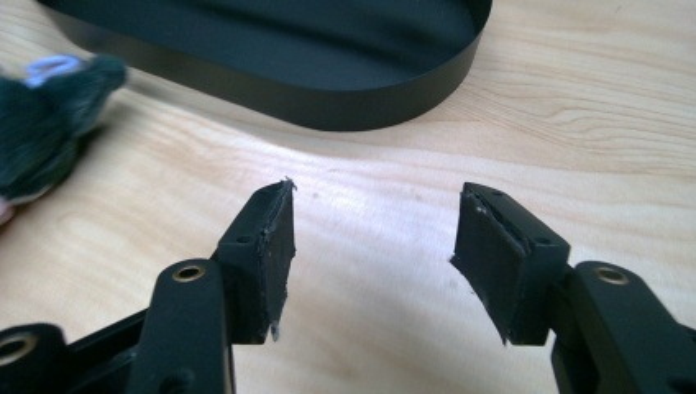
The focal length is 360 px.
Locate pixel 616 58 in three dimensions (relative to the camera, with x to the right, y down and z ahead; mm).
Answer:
(152, -78, 201)

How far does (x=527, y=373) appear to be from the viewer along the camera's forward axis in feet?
0.422

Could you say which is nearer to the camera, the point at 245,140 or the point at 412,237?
the point at 412,237

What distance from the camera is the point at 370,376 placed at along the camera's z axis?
13.0cm

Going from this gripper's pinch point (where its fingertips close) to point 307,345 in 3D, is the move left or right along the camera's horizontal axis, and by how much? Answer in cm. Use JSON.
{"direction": "left", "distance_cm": 2.4}

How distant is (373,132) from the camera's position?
18.3 cm

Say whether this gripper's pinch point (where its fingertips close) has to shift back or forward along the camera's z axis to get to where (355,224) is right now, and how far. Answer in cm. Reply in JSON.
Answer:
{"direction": "forward", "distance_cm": 4.7}

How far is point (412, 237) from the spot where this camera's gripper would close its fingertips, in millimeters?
48

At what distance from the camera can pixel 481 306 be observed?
0.140 metres

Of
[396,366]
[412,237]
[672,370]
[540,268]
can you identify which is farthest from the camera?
[412,237]

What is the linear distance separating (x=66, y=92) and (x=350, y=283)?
0.157m

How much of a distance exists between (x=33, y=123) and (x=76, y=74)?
0.031m

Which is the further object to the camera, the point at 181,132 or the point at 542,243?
the point at 181,132

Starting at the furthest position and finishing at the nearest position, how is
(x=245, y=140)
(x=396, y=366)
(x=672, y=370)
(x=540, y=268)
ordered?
1. (x=245, y=140)
2. (x=396, y=366)
3. (x=540, y=268)
4. (x=672, y=370)

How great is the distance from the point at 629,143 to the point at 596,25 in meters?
0.089

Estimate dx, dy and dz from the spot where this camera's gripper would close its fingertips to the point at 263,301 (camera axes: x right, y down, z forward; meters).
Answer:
(-0.026, 0.015, -0.039)

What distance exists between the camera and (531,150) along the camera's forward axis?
0.174 meters

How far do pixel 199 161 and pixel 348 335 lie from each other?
0.367ft

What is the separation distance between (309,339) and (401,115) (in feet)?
0.368

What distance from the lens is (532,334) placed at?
0.075 m

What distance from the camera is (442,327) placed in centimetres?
13.7

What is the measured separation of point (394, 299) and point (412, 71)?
0.415 feet

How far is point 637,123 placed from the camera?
0.586ft

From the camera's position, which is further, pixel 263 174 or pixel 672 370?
pixel 263 174

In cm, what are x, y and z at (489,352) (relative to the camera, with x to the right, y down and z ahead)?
(5.3, 5.8, 13.2)

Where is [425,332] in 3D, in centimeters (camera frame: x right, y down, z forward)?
(3.0, 5.2, 13.7)

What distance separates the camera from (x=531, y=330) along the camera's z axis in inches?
2.94
